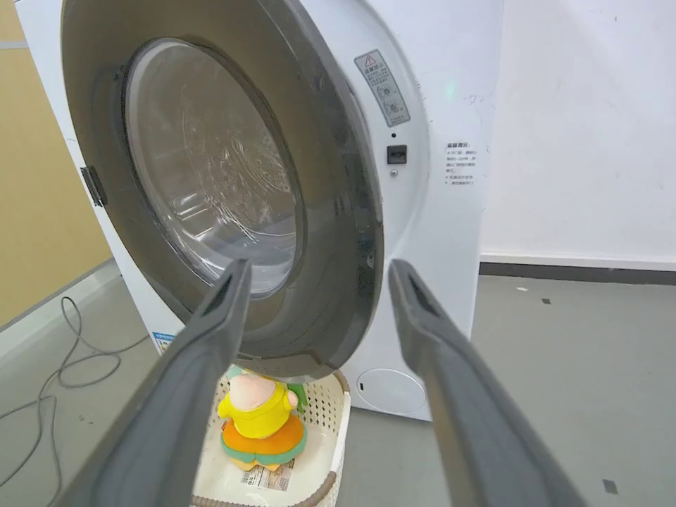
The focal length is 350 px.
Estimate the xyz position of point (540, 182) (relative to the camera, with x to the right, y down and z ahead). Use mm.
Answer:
(479, -168, 844)

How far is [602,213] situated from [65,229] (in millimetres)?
1498

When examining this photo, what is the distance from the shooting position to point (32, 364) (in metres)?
0.85

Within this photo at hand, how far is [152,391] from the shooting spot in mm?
65

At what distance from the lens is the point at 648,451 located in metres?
0.55

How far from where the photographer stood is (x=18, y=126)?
2.861ft

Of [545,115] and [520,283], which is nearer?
[545,115]

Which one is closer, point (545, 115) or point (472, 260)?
point (472, 260)

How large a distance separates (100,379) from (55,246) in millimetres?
494

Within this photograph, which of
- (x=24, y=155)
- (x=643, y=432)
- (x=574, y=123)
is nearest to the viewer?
(x=643, y=432)

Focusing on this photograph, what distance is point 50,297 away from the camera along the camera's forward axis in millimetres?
994

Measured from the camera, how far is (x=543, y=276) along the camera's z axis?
3.137 ft

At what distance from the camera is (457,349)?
78mm

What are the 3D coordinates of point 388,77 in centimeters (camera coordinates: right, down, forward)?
(5.3, -18.5, 36.5)

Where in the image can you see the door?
(349, 211)

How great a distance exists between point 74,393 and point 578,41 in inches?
52.37

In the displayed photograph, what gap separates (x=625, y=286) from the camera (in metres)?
0.91

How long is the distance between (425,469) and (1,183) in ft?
4.00
